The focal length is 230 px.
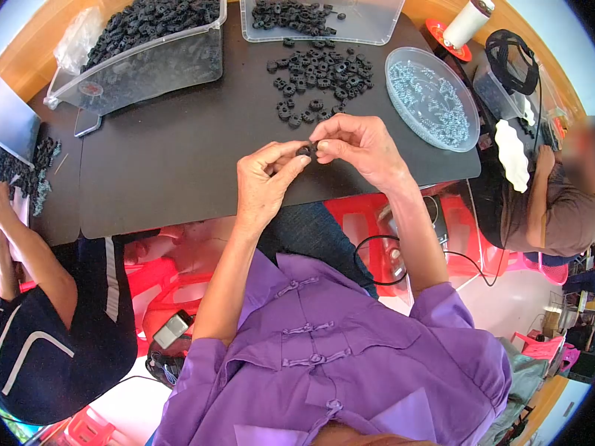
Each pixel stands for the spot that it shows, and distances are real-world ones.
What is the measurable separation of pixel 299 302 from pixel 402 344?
0.634 ft

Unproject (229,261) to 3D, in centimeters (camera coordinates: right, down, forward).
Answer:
(-8.4, 4.8, 27.1)

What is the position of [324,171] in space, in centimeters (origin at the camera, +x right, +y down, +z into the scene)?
(4.1, -7.7, 33.1)

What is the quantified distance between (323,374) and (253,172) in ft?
0.785

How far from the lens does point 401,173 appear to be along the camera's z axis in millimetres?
225

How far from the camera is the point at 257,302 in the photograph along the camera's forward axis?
1.383ft

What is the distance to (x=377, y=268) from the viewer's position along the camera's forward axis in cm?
63.0

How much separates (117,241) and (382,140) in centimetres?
71.6

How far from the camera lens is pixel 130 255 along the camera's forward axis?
2.582 feet

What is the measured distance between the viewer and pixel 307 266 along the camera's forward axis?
1.412ft

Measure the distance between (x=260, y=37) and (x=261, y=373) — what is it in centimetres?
52.8

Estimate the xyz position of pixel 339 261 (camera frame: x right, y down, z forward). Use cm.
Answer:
(8.3, 7.6, 44.1)

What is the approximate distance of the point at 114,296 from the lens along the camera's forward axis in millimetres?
441

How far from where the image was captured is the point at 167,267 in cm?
95.8

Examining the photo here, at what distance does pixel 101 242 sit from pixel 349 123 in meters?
0.679

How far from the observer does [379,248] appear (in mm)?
622

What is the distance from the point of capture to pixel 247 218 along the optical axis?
0.837 ft
